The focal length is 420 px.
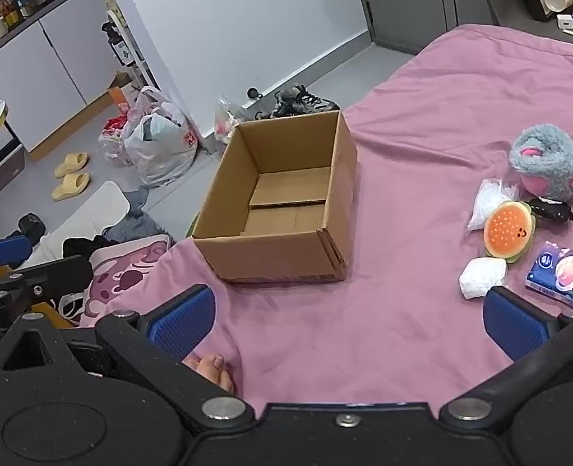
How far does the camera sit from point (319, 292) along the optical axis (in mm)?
474

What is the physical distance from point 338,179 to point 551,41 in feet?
1.673

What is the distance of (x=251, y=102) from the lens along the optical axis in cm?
160.9

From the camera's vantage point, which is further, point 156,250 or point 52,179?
point 52,179

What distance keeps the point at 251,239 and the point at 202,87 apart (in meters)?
1.206

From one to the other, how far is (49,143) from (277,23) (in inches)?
66.30

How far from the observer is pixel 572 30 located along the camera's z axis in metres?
0.669

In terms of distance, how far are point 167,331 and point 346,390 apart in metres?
0.316

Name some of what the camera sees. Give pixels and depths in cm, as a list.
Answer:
- tissue pack (566, 275): 33.0 cm

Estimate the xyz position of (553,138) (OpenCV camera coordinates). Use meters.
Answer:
(0.291, -0.099, 0.385)

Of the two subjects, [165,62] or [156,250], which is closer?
[156,250]

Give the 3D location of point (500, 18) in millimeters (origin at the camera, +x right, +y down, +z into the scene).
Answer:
(457, -462, 736)

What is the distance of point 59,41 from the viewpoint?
203.2 cm

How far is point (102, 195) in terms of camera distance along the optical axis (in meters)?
1.666

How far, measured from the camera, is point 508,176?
466 millimetres

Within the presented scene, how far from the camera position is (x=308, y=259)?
0.443 m

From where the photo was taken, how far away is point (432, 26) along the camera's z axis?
1449 millimetres

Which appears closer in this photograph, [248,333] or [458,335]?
[458,335]
